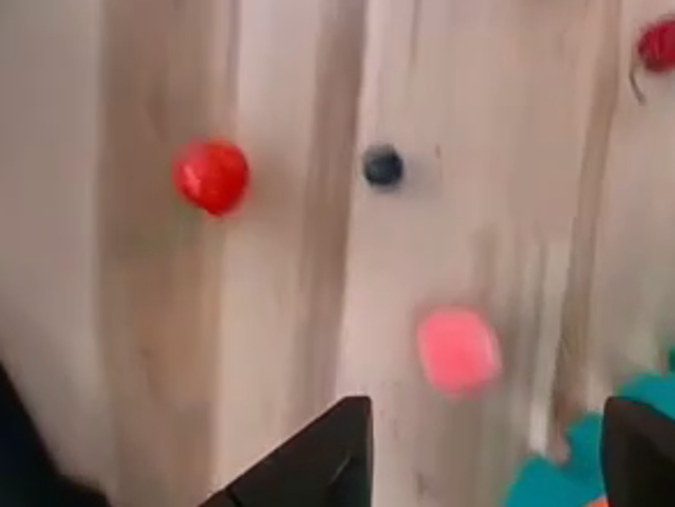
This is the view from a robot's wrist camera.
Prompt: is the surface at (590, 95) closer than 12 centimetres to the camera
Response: Nope.

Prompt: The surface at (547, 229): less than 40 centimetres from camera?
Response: Yep.

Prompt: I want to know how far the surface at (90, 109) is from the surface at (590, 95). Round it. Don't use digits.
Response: Eighteen centimetres.

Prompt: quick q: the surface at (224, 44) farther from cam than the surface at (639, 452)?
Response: Yep.

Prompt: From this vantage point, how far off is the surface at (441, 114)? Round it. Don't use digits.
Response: Twenty-eight centimetres.

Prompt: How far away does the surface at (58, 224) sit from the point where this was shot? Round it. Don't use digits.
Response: Twenty-seven centimetres.

